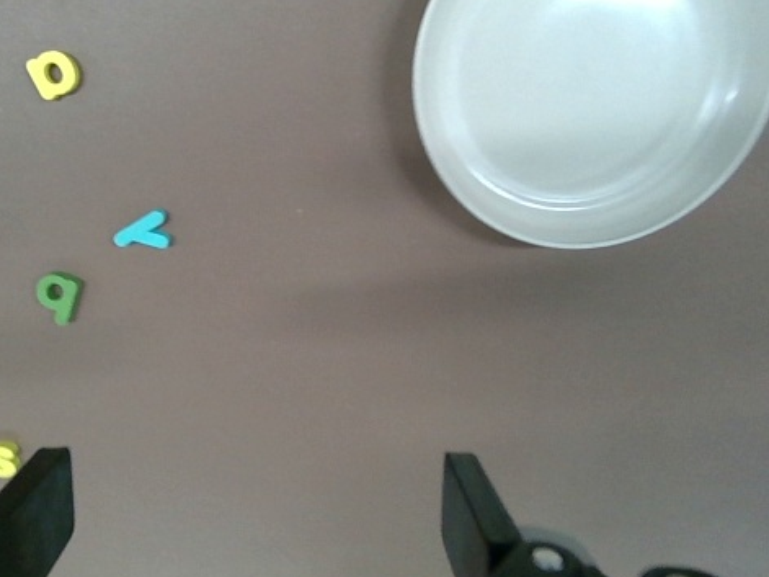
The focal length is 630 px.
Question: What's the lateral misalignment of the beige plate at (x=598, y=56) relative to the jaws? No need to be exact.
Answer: Right by 18 centimeters.

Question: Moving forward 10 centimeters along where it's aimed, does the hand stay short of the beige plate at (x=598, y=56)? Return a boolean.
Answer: True

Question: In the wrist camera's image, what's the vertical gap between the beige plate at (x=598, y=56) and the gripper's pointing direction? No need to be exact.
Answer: Up by 14 centimeters.

